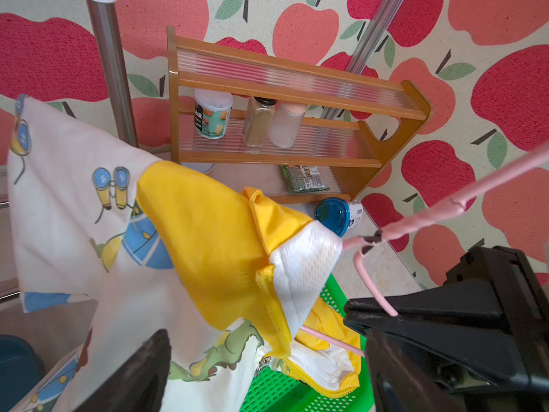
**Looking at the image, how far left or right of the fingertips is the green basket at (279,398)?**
Right: 0.7 in.

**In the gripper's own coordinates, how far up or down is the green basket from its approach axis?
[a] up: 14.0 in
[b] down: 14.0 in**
b

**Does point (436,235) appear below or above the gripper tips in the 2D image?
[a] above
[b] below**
a

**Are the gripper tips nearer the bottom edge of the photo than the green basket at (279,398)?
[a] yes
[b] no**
b

